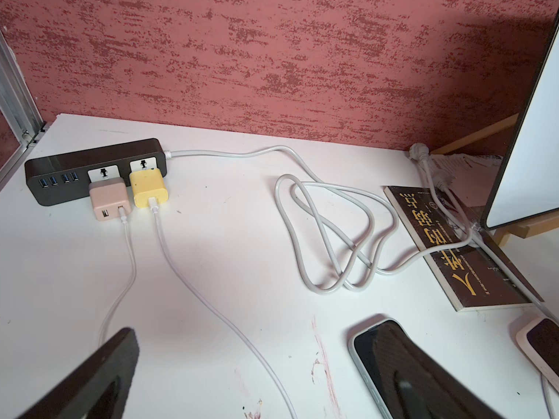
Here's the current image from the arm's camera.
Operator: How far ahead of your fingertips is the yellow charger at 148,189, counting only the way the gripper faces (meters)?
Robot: approximately 0.235 meters
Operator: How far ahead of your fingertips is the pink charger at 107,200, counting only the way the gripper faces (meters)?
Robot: approximately 0.208 meters
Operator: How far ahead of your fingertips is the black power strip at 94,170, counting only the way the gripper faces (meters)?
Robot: approximately 0.232 meters
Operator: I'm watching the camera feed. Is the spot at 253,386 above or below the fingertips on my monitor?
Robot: below
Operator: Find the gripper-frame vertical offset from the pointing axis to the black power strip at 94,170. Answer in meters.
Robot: 0.024 meters down
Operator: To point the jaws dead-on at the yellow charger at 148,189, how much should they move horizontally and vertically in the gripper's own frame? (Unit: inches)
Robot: 5.6 inches left; 2.0 inches down
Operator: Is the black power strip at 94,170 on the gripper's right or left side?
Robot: left
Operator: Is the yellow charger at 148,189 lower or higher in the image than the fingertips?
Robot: higher
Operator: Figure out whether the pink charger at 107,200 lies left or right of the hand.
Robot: left
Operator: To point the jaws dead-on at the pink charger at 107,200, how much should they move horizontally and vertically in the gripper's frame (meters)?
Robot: 0.184 meters left; 0.053 meters down
